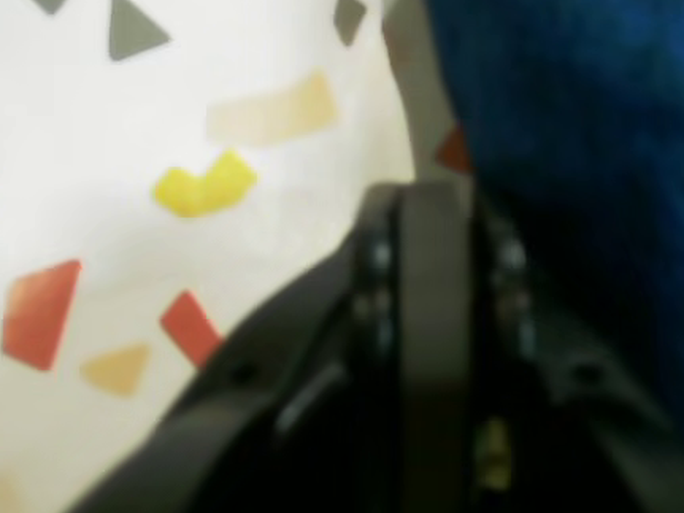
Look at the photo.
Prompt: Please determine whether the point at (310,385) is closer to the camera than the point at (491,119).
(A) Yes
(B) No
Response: A

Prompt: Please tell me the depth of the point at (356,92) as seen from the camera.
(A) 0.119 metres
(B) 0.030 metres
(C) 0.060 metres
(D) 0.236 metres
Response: A

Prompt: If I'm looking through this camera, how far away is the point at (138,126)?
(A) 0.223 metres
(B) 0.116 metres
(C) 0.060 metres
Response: B

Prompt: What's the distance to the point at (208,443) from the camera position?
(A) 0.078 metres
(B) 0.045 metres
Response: A

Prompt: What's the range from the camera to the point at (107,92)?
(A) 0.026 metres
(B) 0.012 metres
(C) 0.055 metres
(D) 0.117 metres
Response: D

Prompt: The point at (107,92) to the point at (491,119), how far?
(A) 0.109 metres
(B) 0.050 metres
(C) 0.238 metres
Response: B

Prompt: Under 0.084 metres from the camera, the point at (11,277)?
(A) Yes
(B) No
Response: B

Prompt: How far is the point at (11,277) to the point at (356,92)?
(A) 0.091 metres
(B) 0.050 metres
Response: B

